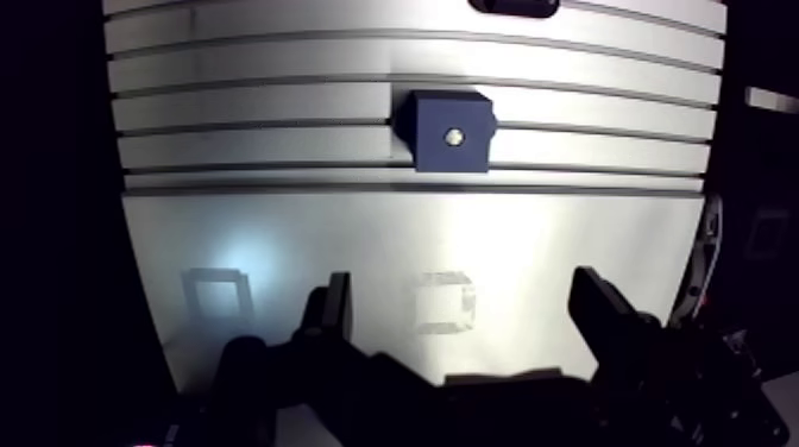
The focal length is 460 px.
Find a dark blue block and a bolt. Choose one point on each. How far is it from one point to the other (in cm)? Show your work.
Dark blue block: at (436, 112), depth: about 42.9 cm
Bolt: at (453, 138), depth: about 44.1 cm
Gap in the image plane: about 2.9 cm
Depth gap = 44.1 - 42.9 = 1.2 cm
Total distance = sqrt(gap in the image plane^2 + depth gap^2) = sqrt(2.9^2 + 1.2^2) = 3.1 cm
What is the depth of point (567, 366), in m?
0.650
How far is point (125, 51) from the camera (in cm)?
45.7
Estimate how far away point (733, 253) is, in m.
1.699
